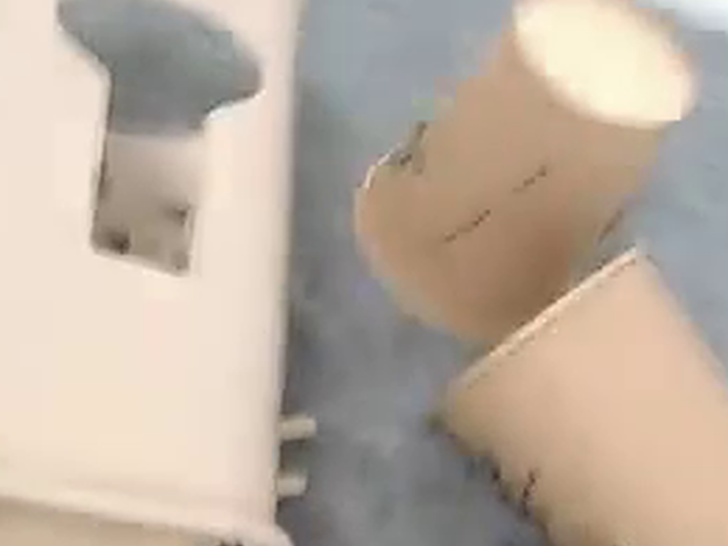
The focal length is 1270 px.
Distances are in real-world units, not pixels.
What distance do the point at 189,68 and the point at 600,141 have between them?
117 millimetres

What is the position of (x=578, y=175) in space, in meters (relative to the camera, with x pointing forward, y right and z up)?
(0.339, 0.056, 0.026)

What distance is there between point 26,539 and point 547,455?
0.125m

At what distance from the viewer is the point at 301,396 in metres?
0.321

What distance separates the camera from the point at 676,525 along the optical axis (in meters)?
0.309

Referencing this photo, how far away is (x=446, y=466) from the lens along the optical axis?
0.324 meters

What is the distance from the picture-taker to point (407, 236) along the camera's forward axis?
368 millimetres

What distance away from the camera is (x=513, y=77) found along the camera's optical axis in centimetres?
33.2

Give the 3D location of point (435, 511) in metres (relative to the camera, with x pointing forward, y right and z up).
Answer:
(0.316, 0.018, -0.059)

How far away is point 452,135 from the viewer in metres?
0.351

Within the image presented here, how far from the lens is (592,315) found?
0.303 metres

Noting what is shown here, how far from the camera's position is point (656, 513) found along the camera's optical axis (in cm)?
30.9

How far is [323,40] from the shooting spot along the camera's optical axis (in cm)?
43.6

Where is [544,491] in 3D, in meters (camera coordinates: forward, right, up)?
(0.316, 0.045, -0.054)
